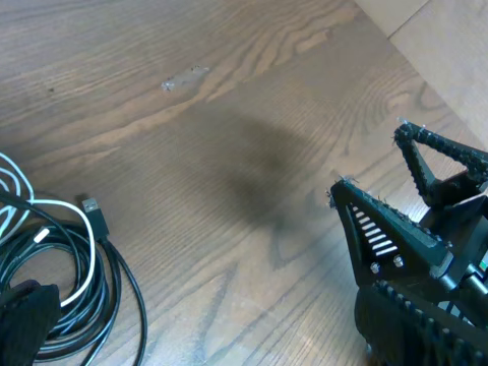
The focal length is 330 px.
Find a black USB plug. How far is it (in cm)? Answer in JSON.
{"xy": [90, 207], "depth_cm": 31.3}
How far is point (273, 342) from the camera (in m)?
0.350
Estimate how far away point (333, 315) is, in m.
0.391
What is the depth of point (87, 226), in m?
0.296
